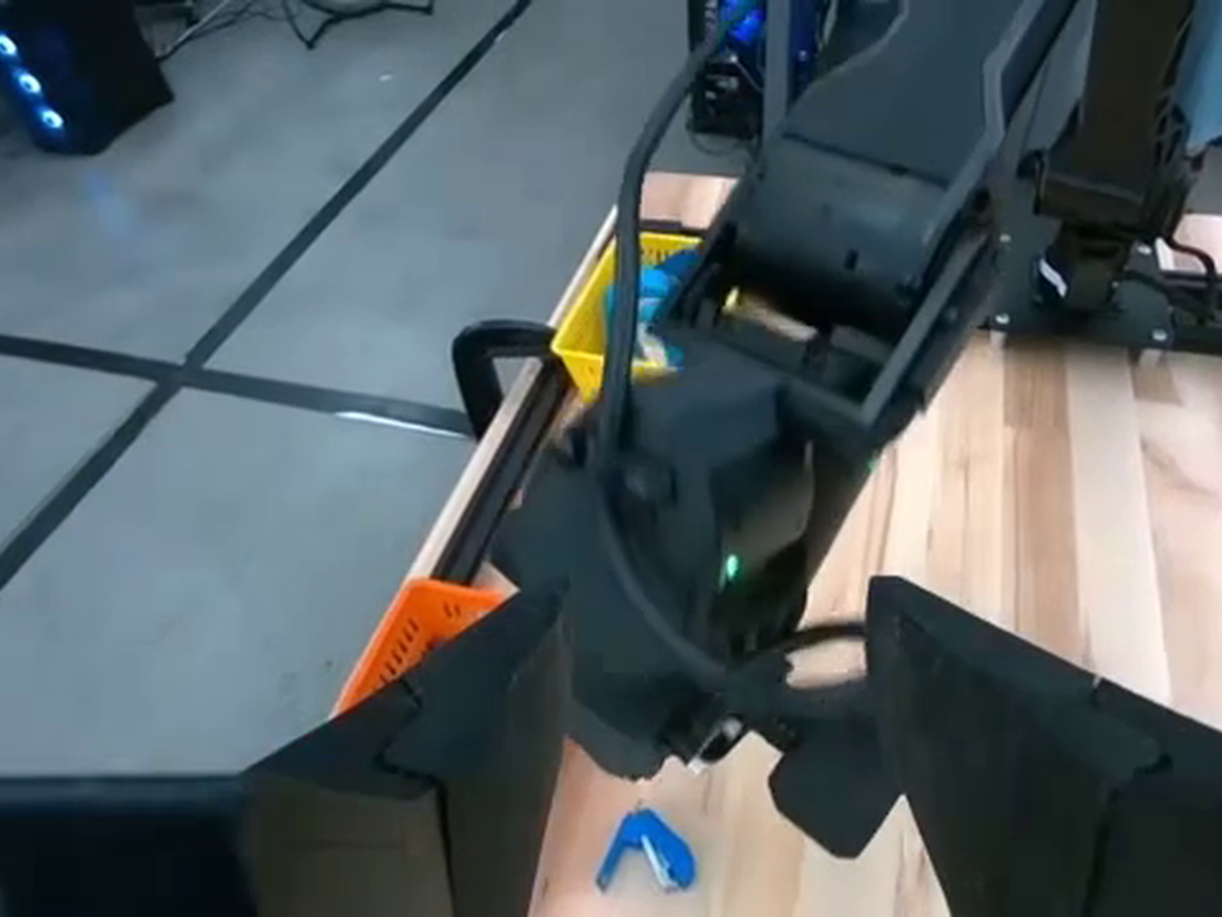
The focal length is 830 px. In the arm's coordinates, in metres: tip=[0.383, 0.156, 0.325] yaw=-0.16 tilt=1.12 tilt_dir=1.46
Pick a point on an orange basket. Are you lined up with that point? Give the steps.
Orange basket: at (436, 607)
Where the gripper would land if lowered vertically: below the picture
Offset right in the picture ≈ -0.161 m
Offset up in the picture ≈ 0.203 m
Picture right, in the arm's axes = (cos(yaw), sin(yaw)) = (cos(-0.16), sin(-0.16)) = (0.987, -0.159)
Picture up, in the arm's axes = (-sin(yaw), cos(yaw)) = (0.159, 0.987)
Move = offset right · picture right + offset up · picture up = -0.161 · (0.987, -0.159) + 0.203 · (0.159, 0.987) = (-0.127, 0.226) m
Target = tip + move = (0.383, 0.156) + (-0.127, 0.226) = (0.256, 0.382) m
Distance to move = √((-0.127)² + 0.226²) = 0.259 m
Lined up (within 0.02 m)? 0.259 ≥ 0.02, so no
